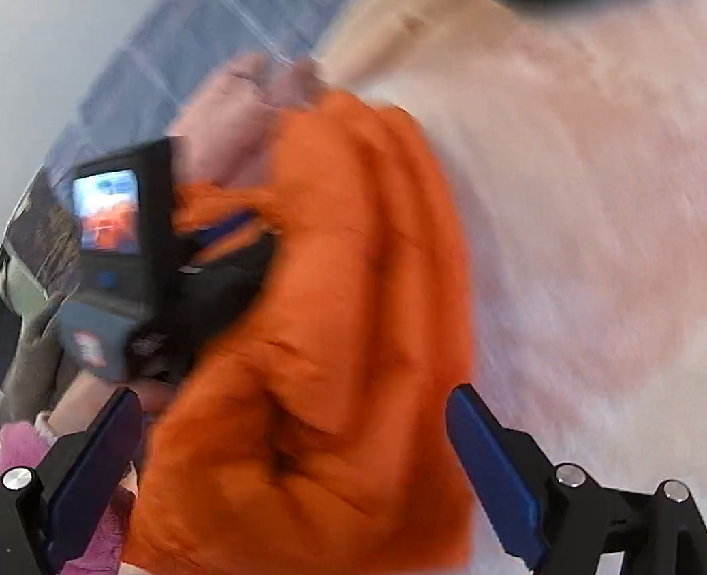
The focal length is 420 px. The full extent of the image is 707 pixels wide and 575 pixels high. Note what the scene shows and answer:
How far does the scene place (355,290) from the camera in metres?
0.171

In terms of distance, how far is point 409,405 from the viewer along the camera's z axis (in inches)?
6.30

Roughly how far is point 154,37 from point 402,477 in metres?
1.260

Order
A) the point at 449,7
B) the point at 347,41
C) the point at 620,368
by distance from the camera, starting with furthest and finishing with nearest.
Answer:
the point at 347,41
the point at 449,7
the point at 620,368

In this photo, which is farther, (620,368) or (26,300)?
(26,300)

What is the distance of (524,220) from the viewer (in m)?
0.204

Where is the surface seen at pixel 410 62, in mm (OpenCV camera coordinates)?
(70, -249, 413)

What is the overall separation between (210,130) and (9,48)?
4.397 ft

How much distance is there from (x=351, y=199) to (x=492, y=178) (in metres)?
0.098

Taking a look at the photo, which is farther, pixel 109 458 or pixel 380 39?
pixel 380 39

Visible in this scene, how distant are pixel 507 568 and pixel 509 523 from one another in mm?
91

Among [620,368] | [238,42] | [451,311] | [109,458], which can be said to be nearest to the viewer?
[109,458]

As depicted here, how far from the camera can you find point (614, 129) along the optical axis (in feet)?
0.576

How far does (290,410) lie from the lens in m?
0.164

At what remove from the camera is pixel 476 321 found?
0.664 ft

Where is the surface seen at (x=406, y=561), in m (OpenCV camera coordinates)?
(0.027, 0.120, 0.151)

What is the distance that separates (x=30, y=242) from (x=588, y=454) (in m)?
1.776

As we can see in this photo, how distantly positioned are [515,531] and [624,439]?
0.307 ft

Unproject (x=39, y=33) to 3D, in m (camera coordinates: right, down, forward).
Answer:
(-1.044, -0.875, 0.899)

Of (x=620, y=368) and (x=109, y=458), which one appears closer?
(x=109, y=458)

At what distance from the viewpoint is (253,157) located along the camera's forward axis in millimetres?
413

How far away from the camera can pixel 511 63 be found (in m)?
0.254

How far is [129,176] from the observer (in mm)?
174
